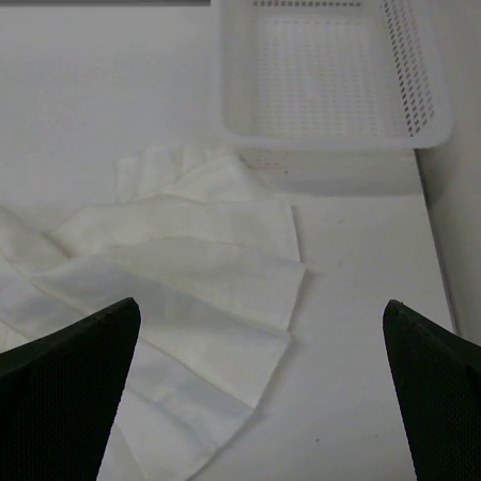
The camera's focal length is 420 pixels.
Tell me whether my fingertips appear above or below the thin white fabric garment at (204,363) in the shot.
above
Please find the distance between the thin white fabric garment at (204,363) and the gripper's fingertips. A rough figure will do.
0.29 m
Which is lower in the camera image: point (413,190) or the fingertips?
the fingertips
